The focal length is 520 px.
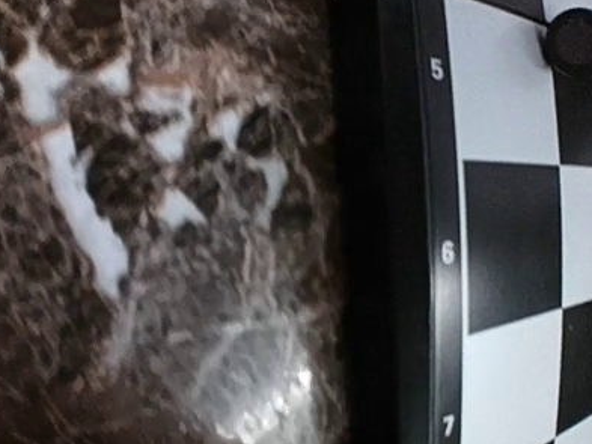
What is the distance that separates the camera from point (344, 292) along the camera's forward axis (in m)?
0.094

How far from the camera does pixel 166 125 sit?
0.079 metres

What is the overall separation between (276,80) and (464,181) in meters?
0.039

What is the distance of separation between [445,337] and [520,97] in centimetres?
5.4

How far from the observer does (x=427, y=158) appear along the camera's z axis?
88mm

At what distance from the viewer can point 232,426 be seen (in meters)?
0.084

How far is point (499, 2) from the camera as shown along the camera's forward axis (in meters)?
0.099

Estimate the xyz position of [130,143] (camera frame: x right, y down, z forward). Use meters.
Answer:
(-0.025, -0.012, 0.076)

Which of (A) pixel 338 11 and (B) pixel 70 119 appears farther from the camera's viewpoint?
(A) pixel 338 11

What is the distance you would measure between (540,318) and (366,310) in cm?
4.3

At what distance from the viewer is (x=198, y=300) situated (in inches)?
3.20

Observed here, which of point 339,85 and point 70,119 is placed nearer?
point 70,119

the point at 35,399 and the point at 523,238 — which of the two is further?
the point at 523,238

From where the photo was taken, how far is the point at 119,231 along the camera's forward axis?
75mm

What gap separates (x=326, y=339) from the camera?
0.093 meters

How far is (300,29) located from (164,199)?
4.0 cm

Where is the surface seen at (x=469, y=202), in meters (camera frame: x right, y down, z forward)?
(0.032, -0.004, 0.093)

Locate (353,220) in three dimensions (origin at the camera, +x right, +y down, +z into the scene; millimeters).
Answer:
(10, 0, 93)

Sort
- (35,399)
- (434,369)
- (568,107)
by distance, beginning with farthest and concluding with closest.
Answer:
(568,107) → (434,369) → (35,399)

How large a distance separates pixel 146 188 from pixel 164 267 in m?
0.012

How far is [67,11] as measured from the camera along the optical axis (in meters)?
0.071

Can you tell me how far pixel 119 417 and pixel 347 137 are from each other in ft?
0.203

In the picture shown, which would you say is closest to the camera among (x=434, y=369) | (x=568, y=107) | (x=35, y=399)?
(x=35, y=399)
